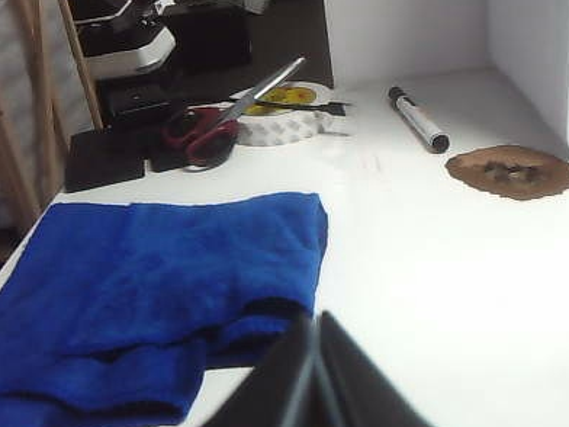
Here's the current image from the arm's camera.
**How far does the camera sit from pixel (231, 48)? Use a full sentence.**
From the look of it, pixel (231, 48) is 414.3 centimetres from the camera.

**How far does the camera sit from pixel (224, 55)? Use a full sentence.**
From the look of it, pixel (224, 55) is 415.4 centimetres from the camera.

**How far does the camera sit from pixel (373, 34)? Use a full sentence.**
From the look of it, pixel (373, 34) is 74.2 centimetres from the camera.

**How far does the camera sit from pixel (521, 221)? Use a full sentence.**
From the look of it, pixel (521, 221) is 45.6 centimetres from the camera.

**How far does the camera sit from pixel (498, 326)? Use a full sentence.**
From the look of it, pixel (498, 326) is 37.1 centimetres from the camera.

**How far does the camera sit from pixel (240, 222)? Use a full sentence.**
From the look of it, pixel (240, 222) is 47.2 centimetres from the camera.

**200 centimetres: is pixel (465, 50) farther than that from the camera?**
nope

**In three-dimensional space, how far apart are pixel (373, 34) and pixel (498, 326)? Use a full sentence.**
Pixel (498, 326) lies at a distance from pixel (373, 34) of about 45.9 centimetres.

